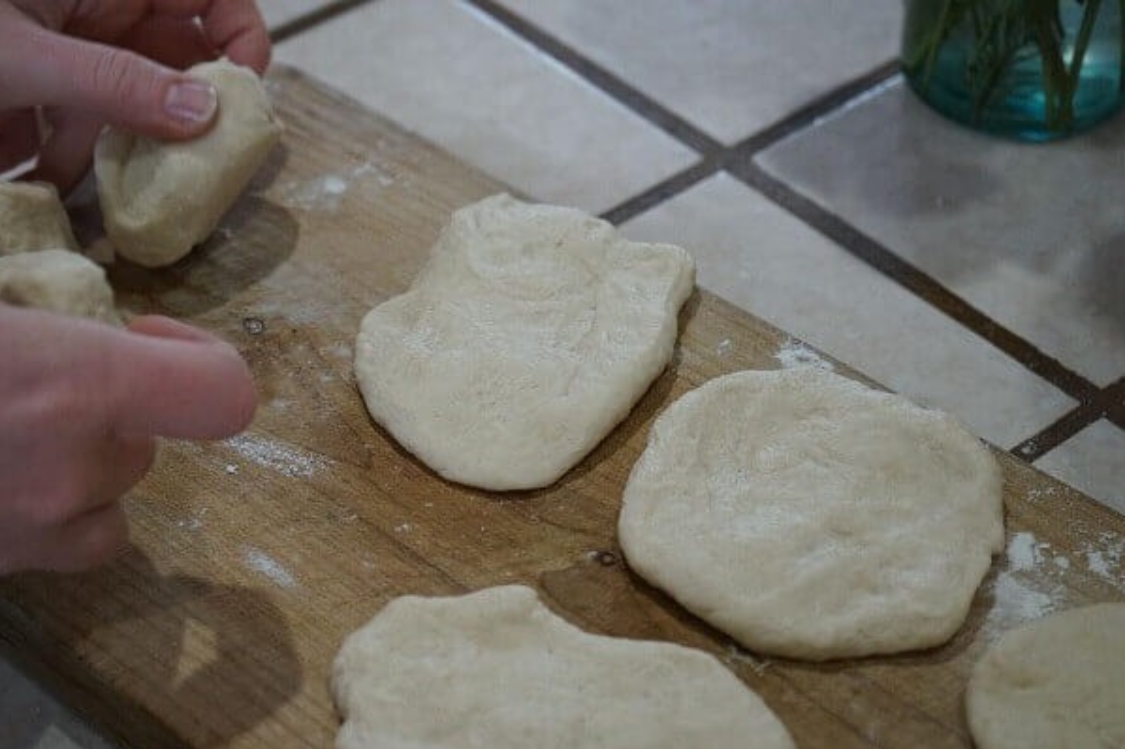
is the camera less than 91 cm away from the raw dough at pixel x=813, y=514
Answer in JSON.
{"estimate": true}
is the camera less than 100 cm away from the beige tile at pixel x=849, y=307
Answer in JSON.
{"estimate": true}
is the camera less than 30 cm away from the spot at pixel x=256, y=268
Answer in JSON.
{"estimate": false}
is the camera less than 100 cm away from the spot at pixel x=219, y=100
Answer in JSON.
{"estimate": true}
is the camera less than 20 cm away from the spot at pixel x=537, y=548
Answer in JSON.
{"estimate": false}
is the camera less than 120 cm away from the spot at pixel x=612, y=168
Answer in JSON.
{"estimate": true}
